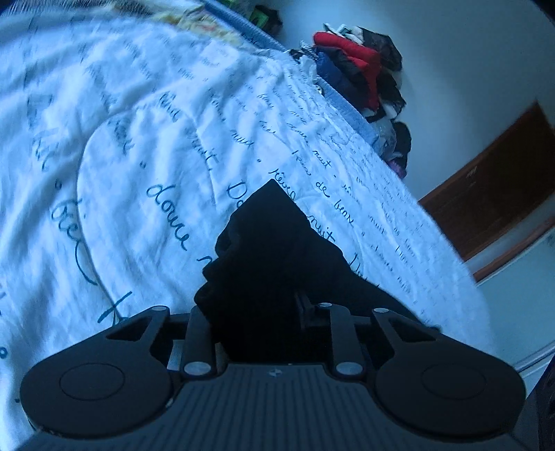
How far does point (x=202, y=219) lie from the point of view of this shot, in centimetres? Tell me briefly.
The distance from the camera to point (x=202, y=219) is 18.0 cm.

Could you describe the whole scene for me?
A black gripper reaches in from the bottom of the view toward a bunched-up dark cloth on a pale bluish sheet printed with small dark sprigs. Further back, a pile of dark and red items sits near the edge of the sheet. The background on the right is blurry, with grey and brown areas.

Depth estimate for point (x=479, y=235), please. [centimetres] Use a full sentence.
The distance from the camera to point (x=479, y=235) comes out to 203.2 cm.

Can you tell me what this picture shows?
A crumpled dark piece of fabric lies on a pale, patterned sheet, with a black gripper at the bottom of the view.

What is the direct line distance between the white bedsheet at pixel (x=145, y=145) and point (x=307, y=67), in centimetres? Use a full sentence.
Going straight from the white bedsheet at pixel (x=145, y=145) to point (x=307, y=67) covers 91.3 cm.

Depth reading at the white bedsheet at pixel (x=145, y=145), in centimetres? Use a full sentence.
Along the camera's viewing axis, the white bedsheet at pixel (x=145, y=145) is 17.6 cm out.

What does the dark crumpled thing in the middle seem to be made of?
Soft fabric

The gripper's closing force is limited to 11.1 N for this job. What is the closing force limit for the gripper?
The closing force limit is 11.1 N.

